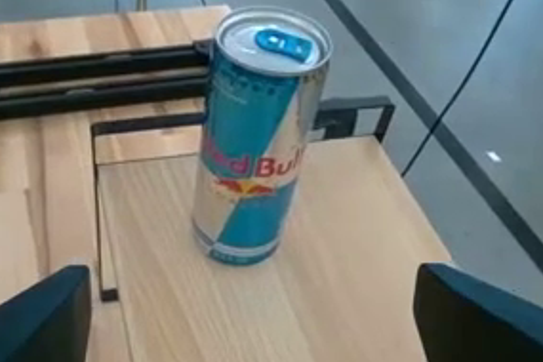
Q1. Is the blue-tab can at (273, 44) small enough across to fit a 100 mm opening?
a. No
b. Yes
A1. b

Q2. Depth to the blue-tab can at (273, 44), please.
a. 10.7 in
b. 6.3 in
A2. a

